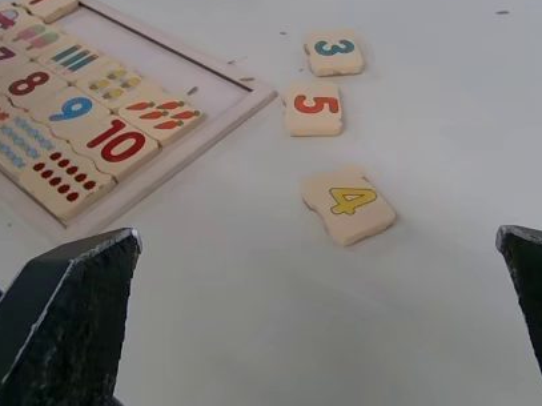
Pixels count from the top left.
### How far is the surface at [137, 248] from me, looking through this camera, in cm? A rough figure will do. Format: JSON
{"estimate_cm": 10}

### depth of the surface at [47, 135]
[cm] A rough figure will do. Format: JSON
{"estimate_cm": 24}

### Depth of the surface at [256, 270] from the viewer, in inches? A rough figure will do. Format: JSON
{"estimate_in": 7}

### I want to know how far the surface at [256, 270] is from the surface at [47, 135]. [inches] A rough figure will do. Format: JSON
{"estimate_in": 5}

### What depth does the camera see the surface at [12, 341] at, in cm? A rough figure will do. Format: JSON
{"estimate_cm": 6}

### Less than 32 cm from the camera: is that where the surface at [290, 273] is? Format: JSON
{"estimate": true}

